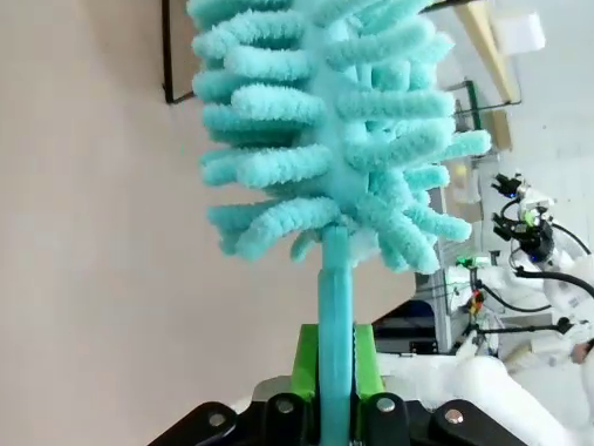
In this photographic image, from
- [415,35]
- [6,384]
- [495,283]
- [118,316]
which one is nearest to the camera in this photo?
[415,35]

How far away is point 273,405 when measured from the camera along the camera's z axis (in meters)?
0.098

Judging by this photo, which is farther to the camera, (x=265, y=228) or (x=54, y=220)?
(x=54, y=220)

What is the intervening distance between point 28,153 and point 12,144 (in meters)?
0.018

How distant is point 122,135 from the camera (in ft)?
1.375

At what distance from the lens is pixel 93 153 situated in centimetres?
38.6

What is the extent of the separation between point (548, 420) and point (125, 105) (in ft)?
3.240

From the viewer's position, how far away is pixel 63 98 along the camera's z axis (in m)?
0.360

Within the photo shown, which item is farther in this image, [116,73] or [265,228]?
[116,73]

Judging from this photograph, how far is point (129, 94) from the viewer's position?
0.431m

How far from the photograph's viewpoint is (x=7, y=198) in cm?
30.5

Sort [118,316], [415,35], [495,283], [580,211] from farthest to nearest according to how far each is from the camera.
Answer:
1. [580,211]
2. [495,283]
3. [118,316]
4. [415,35]

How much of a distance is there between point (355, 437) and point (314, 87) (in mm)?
94

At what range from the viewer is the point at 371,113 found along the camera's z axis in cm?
10.7

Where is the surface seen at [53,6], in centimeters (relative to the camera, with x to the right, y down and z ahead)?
(-25.0, -22.9, 34.7)

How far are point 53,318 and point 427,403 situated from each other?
2.773 ft

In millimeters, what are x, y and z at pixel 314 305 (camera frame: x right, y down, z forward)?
(30, 137, 694)

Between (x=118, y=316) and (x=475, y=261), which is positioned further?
(x=475, y=261)

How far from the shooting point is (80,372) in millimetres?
343

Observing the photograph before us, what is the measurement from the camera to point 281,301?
62.2 cm

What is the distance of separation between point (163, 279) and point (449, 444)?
404mm

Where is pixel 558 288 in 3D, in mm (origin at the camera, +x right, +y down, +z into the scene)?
(654, 156, 905)

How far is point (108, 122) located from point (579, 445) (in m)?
1.050
